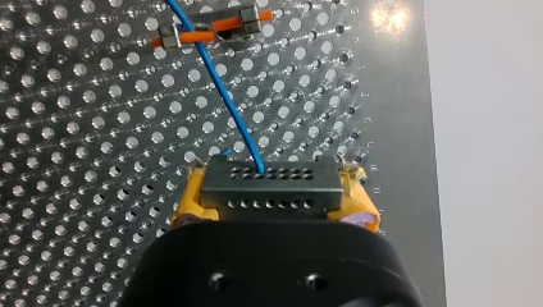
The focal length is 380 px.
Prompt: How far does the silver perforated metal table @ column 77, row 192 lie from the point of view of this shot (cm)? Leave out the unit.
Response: 31.4

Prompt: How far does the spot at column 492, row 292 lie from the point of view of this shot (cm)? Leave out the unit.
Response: 39.1

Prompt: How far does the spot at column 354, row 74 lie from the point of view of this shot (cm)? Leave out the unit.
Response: 31.4

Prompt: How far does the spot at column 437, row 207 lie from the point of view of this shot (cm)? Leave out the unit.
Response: 35.2

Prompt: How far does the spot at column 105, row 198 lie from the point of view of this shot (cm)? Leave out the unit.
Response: 31.6

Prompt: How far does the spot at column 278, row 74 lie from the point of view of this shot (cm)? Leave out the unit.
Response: 31.3

